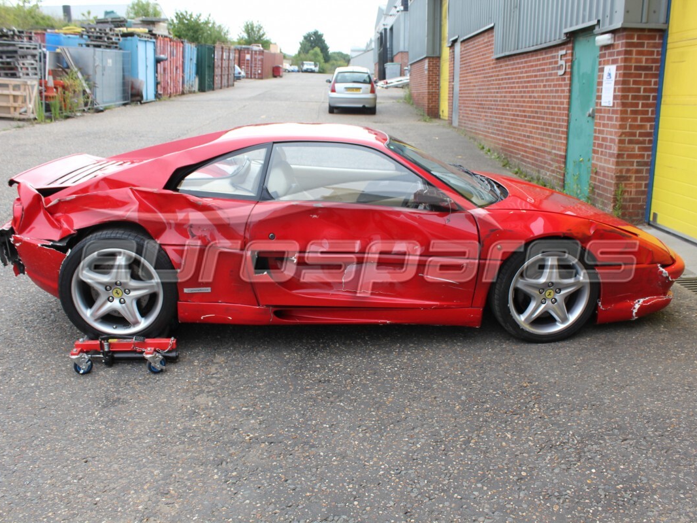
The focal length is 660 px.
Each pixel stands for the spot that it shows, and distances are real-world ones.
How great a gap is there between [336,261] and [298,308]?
39 centimetres

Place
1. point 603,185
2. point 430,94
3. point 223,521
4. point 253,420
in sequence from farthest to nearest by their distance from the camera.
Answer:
1. point 430,94
2. point 603,185
3. point 253,420
4. point 223,521

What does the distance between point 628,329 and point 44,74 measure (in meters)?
18.5

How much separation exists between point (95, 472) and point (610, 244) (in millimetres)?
3330

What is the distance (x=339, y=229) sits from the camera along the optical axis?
4.06 metres

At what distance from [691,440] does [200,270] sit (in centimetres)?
283

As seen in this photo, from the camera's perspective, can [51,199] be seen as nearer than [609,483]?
No

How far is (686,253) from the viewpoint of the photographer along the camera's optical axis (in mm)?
6391

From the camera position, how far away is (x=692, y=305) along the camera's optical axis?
505 cm

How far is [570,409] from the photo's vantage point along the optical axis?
3485 mm

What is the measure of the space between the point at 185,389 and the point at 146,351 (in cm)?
39

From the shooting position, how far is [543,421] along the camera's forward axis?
3.36 meters

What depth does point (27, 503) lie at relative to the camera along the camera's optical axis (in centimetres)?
272

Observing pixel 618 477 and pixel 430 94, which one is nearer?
pixel 618 477

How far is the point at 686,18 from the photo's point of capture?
6625 millimetres

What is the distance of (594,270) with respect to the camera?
4.26 meters

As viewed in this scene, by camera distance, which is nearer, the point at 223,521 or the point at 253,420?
the point at 223,521

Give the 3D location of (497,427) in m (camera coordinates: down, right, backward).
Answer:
(0.84, 0.75, -3.31)

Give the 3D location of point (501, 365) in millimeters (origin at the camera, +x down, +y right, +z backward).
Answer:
(636, 939, -4027)

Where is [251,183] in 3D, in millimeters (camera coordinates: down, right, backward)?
(-497, -615, -4179)

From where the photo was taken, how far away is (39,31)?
80.9ft

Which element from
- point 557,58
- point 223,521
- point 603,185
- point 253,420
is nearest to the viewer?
point 223,521

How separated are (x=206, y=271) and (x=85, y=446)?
1.27 metres
